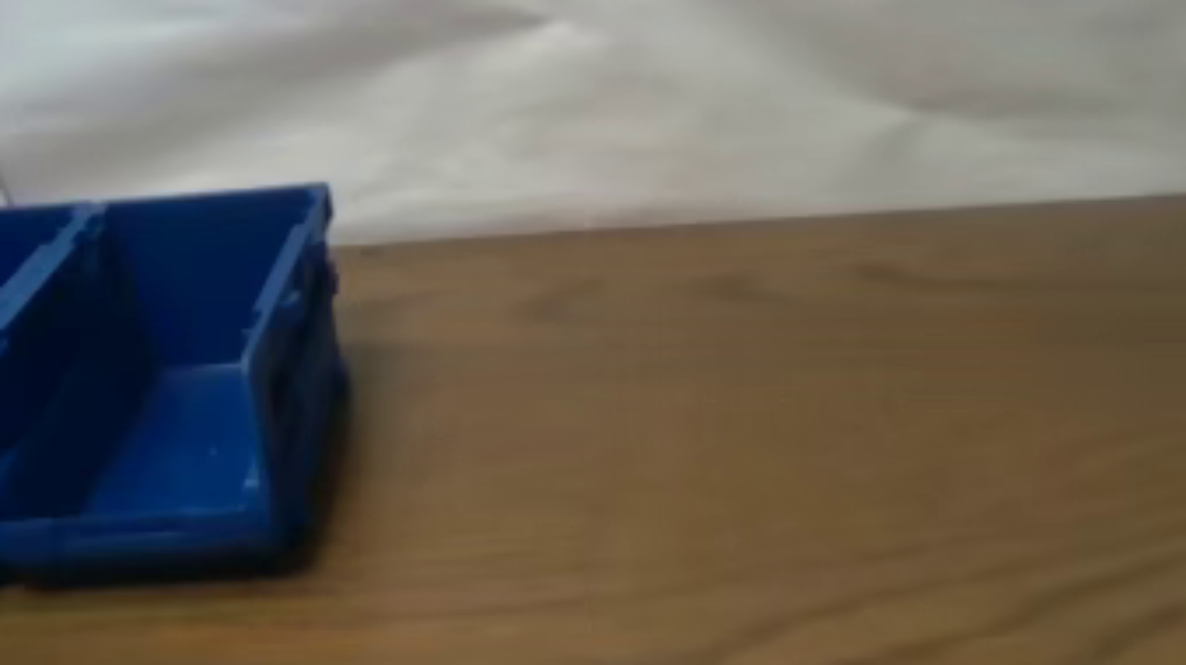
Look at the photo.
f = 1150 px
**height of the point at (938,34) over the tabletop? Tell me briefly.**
The point at (938,34) is 99 mm above the tabletop.

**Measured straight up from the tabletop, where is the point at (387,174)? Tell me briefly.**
The point at (387,174) is 45 mm above the tabletop.

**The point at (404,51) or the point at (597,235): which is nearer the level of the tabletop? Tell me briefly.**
The one that's lower is the point at (597,235).

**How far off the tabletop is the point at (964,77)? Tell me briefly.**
The point at (964,77) is 76 mm above the tabletop.

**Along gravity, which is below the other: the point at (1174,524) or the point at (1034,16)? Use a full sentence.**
Of the point at (1174,524) and the point at (1034,16), the point at (1174,524) is lower.

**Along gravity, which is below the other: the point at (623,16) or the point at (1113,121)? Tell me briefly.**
The one that's lower is the point at (1113,121).

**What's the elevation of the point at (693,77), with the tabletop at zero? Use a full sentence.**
Relative to the tabletop, the height of the point at (693,77) is 85 mm.

